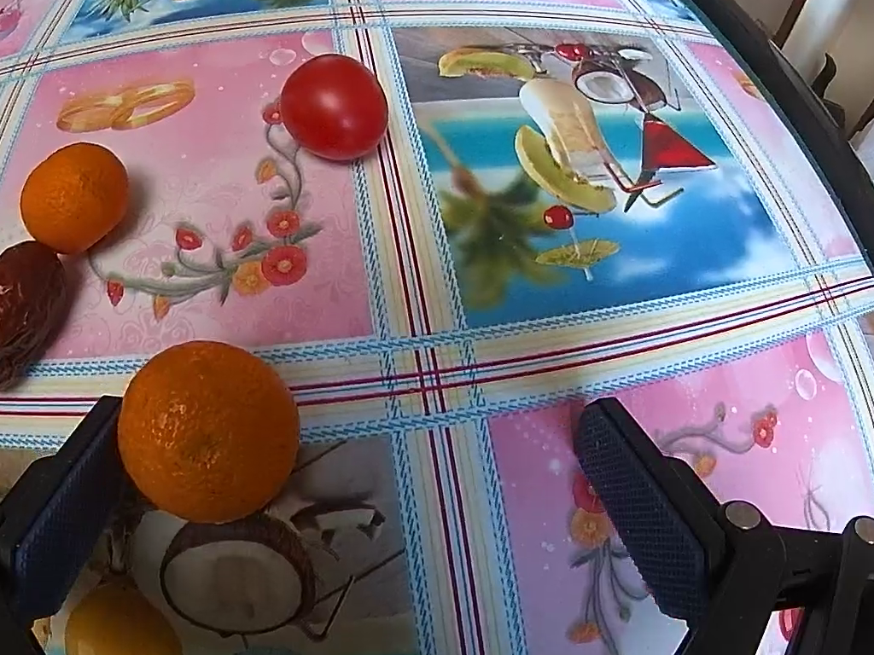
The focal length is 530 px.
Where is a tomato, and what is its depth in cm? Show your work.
Location: (335, 105)
Edge pixels: (289, 76), (381, 139)
Size in the image = √((381 - 289)² + (139 - 76)²) = 112 px
Physical size ≈ 3.2 cm
Depth = focal length × physical size / size in the image = 530 × 3.2 / 112 = 15.1 cm
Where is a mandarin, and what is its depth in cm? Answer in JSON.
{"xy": [207, 431], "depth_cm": 8.5}
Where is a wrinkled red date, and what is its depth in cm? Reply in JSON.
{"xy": [1, 315], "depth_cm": 10.5}
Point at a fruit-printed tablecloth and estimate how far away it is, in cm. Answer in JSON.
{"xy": [624, 258], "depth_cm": 13.8}
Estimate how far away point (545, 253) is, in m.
0.139
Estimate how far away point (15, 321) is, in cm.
10.7
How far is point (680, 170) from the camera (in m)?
0.157
